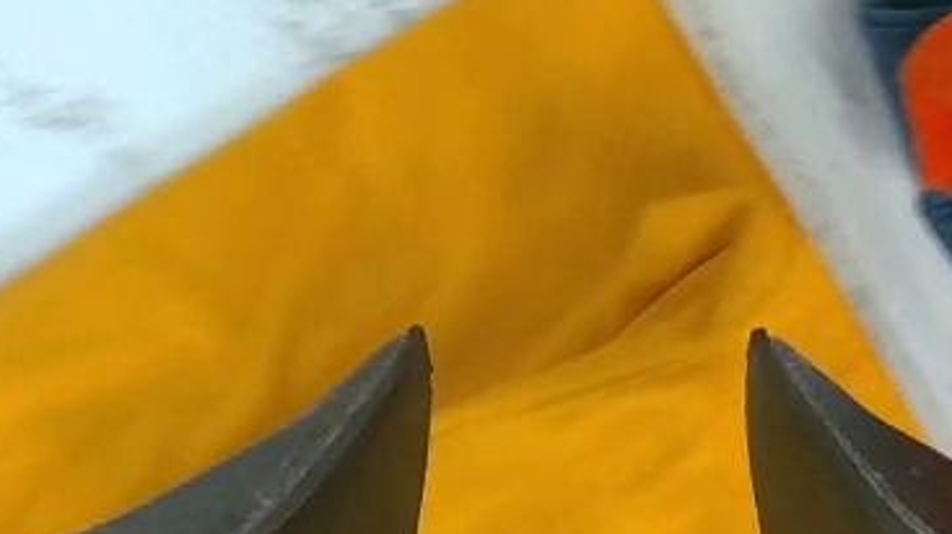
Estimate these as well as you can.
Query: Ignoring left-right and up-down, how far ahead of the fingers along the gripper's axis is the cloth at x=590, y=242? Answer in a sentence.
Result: In the pointing direction, the distance still to close between the jaws and the cloth at x=590, y=242 is 78 mm.
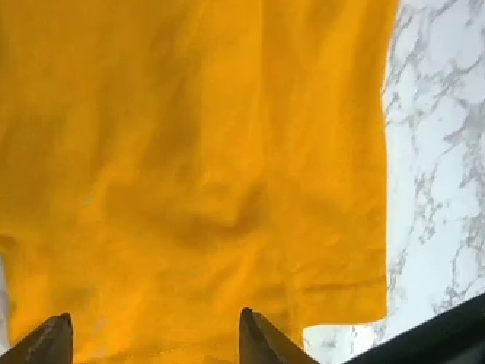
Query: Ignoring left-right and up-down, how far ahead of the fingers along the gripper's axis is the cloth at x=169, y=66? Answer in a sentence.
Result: In the pointing direction, the distance still to close between the jaws and the cloth at x=169, y=66 is 94 mm.
